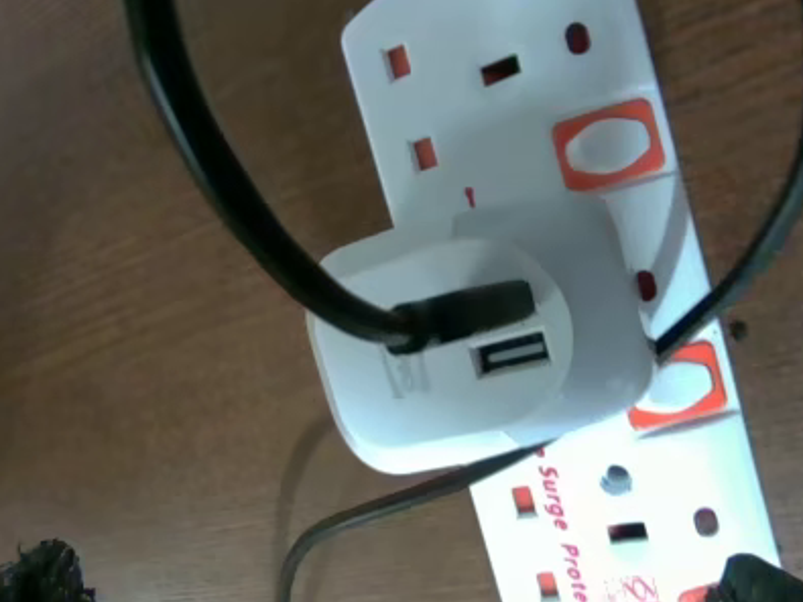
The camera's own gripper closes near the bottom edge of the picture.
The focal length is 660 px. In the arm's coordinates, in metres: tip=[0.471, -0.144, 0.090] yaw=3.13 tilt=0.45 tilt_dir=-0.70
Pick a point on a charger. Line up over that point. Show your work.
Charger: pixel (462, 401)
Where the gripper would land: (506, 446)
Gap right in the image ≈ -0.002 m
Gap up in the image ≈ 0.019 m
Image right, in the arm's axes = (cos(yaw), sin(yaw)) = (cos(3.13), sin(3.13)) = (-1.000, 0.012)
Image up, in the arm's axes = (-sin(yaw), cos(yaw)) = (-0.012, -1.000)
Move = gap right × image right + gap up × image up = -0.002 × (-1.000, 0.012) + 0.019 × (-0.012, -1.000) = (0.002, -0.019) m
Target = tip + move = (0.471, -0.144) + (0.002, -0.019) = (0.473, -0.163) m
Length of the move = √(0.002² + (-0.019)²) = 0.019 m
Lined up before moving (within 0.02 m)? 0.019 < 0.02, so yes
